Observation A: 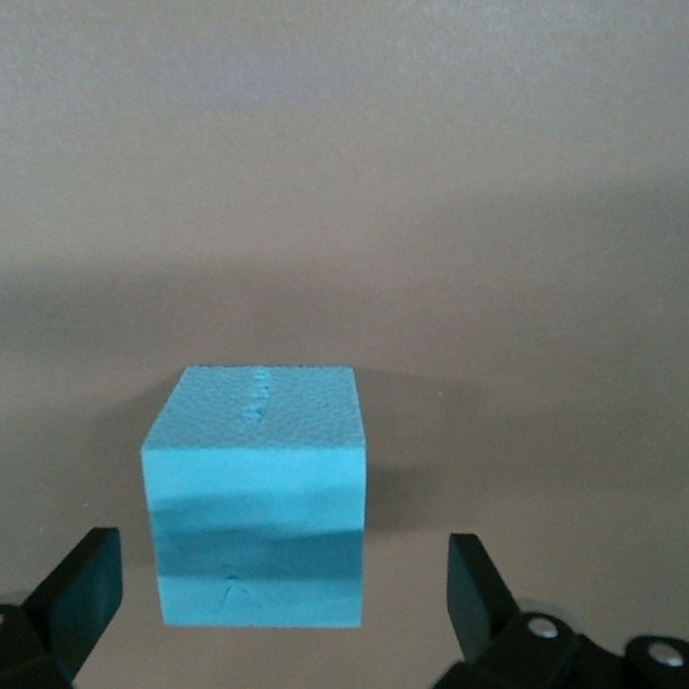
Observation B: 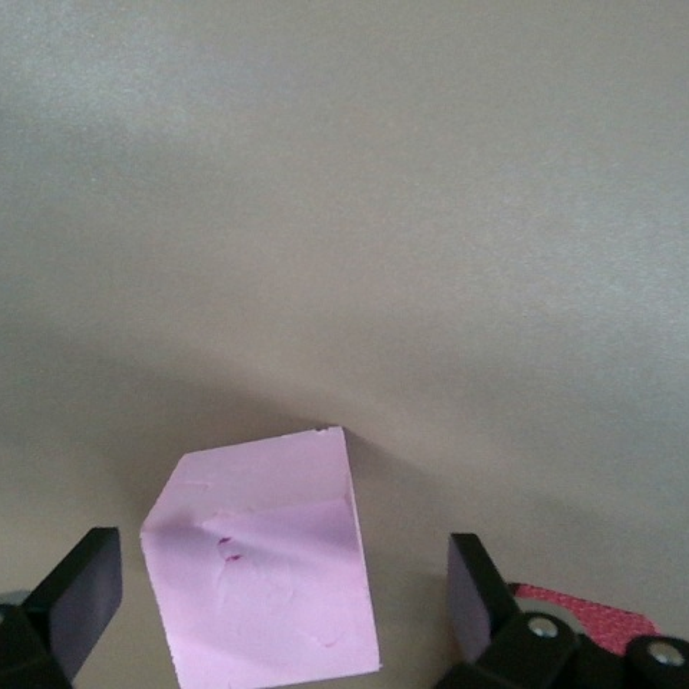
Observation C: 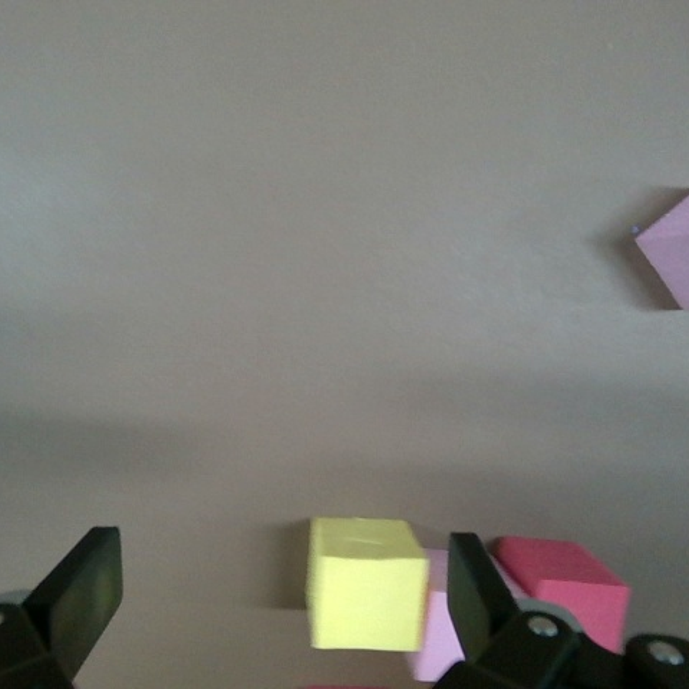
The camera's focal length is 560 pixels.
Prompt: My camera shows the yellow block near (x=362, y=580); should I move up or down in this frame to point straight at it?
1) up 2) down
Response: 2)

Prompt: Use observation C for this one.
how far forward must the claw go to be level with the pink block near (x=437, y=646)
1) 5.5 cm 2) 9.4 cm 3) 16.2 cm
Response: 3)

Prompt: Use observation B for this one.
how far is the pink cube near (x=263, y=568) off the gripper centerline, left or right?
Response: Left: 0.6 cm.

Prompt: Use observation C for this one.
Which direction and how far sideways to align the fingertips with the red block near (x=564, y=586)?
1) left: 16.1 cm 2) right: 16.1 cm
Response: 2)

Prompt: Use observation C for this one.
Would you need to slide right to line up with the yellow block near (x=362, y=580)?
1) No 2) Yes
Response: 2)

